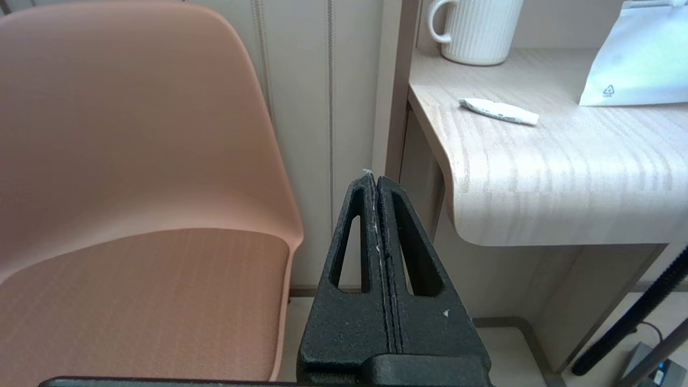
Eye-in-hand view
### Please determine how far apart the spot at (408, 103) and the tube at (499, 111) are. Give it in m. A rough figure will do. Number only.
0.11

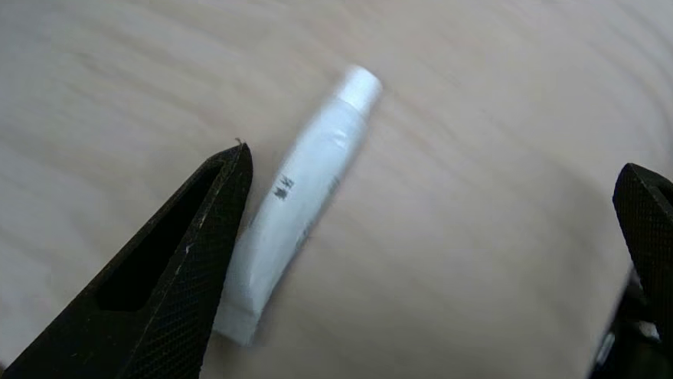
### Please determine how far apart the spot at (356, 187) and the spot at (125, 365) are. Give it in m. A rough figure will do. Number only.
0.07

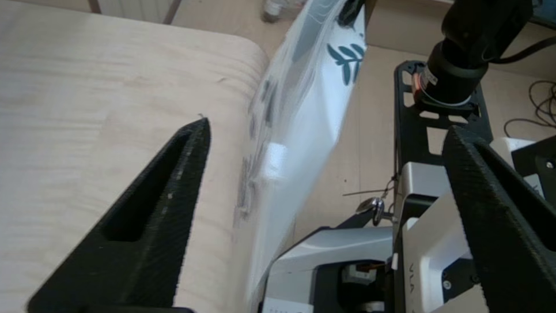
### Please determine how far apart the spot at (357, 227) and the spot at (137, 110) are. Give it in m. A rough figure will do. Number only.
0.65

